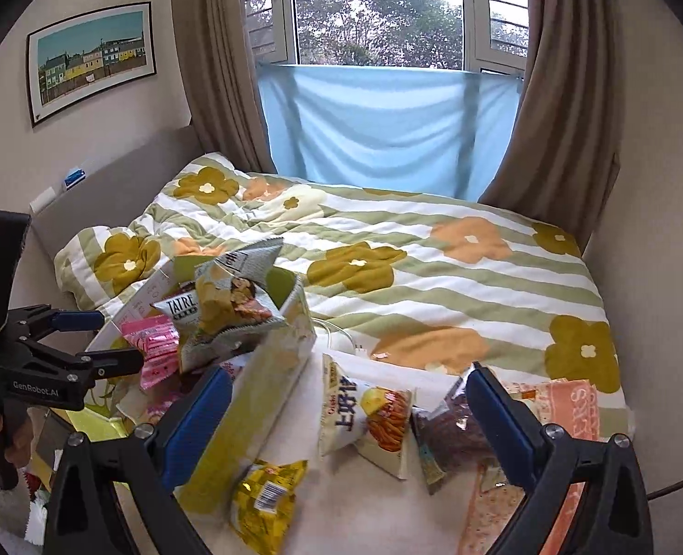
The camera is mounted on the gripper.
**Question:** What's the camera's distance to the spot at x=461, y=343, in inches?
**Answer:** 23.7 inches.

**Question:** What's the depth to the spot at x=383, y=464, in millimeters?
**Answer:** 256 millimeters.

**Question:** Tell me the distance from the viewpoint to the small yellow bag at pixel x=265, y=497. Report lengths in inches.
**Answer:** 7.9 inches.

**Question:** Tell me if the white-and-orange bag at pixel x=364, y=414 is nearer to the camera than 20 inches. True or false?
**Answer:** True.

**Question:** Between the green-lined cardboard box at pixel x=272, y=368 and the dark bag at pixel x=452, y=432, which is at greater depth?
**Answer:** The green-lined cardboard box.

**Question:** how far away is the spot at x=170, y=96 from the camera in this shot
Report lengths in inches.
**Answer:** 45.1 inches.

